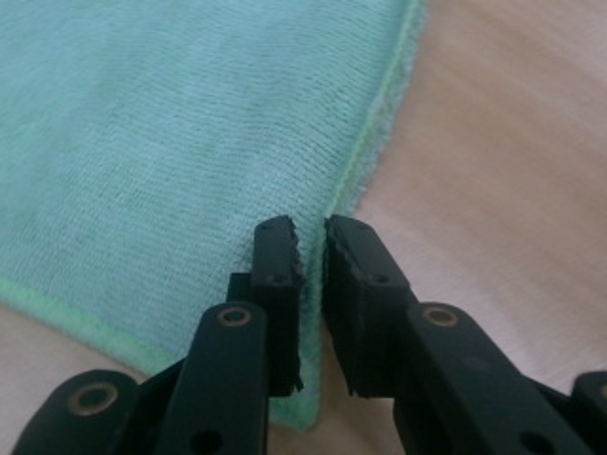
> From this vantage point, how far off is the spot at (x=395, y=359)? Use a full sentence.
The camera depth at the spot at (x=395, y=359) is 76 millimeters.
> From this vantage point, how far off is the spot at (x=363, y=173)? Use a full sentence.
The camera depth at the spot at (x=363, y=173) is 118 millimeters.
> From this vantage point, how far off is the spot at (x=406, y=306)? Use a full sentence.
The camera depth at the spot at (x=406, y=306) is 75 millimeters.
